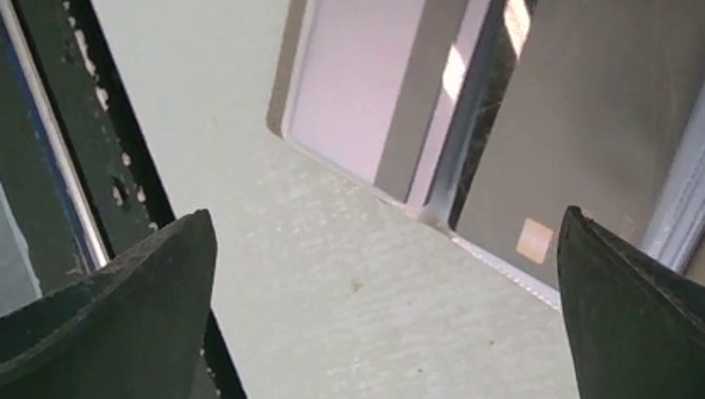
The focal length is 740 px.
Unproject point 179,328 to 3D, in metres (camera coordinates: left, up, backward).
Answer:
(0.029, -0.021, -0.125)

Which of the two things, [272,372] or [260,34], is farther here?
[272,372]

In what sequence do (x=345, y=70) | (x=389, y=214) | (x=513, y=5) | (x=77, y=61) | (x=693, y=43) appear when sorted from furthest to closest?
(x=77, y=61), (x=389, y=214), (x=345, y=70), (x=513, y=5), (x=693, y=43)

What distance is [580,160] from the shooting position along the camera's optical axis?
0.602ft

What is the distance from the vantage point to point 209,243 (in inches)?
5.77

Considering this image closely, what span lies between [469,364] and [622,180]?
90 mm

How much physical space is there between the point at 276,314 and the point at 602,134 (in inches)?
6.39

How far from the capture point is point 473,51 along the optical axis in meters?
0.195

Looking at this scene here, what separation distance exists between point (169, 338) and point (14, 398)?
0.047 m

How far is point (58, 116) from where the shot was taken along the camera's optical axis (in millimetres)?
367

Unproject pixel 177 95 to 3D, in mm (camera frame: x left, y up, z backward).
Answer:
(71, 43, -303)

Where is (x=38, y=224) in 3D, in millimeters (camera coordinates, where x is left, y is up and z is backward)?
(165, -13, -396)

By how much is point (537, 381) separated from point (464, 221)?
56 mm

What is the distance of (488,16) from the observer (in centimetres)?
19.0

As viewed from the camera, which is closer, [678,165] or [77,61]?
[678,165]

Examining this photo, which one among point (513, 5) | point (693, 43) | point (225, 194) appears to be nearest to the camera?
point (693, 43)

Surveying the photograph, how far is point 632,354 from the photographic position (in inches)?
4.04

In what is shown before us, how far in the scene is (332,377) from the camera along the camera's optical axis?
28.4 centimetres

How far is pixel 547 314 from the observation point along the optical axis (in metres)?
0.216

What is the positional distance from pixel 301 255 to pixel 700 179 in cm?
15.3

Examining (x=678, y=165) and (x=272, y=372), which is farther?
(x=272, y=372)

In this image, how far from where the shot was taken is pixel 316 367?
288mm

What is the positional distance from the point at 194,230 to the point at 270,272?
0.520ft
